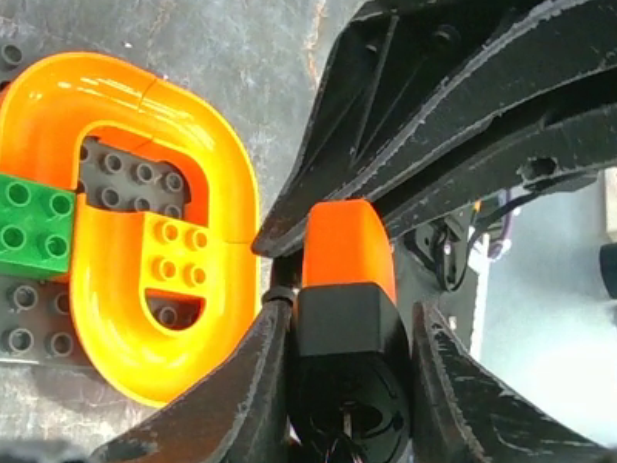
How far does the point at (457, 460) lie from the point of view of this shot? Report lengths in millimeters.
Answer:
70
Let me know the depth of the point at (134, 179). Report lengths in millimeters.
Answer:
306
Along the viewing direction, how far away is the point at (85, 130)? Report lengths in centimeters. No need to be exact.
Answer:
27
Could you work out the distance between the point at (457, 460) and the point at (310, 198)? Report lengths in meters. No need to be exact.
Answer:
0.13
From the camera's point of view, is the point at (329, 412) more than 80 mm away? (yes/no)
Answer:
yes
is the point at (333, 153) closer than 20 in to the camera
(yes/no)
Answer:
yes
